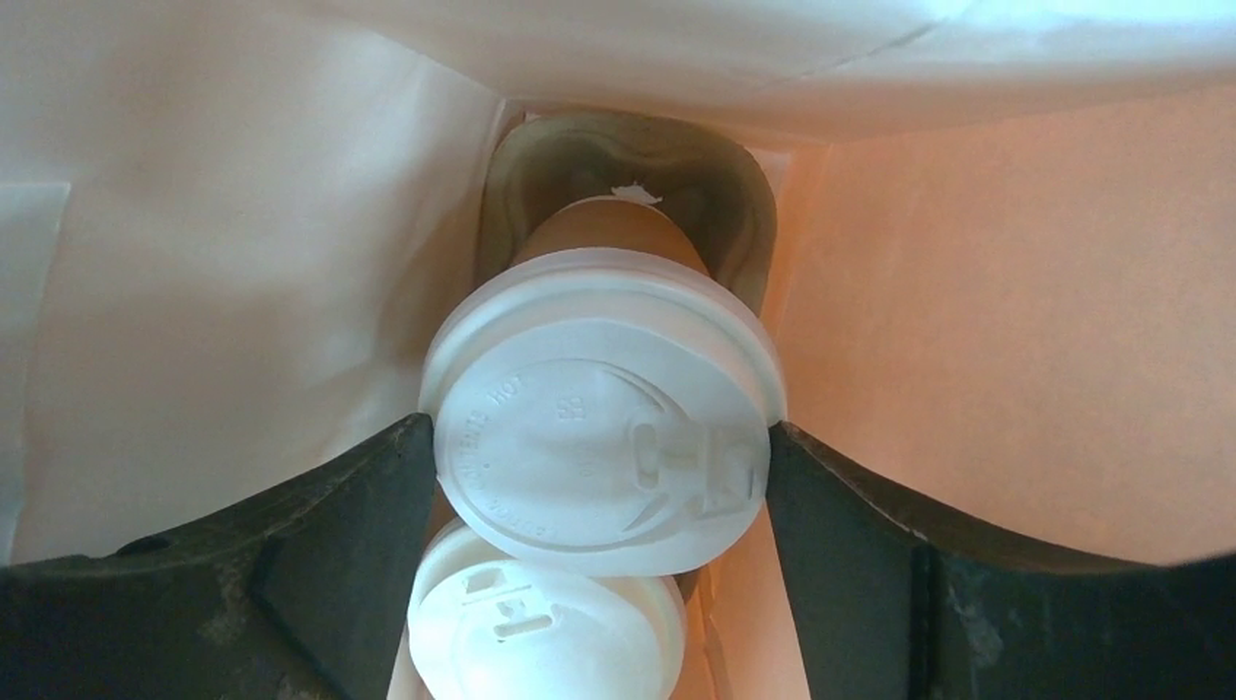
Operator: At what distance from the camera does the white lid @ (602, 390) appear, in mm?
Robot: Roughly 131 millimetres.
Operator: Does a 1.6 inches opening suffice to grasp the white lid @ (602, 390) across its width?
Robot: No.
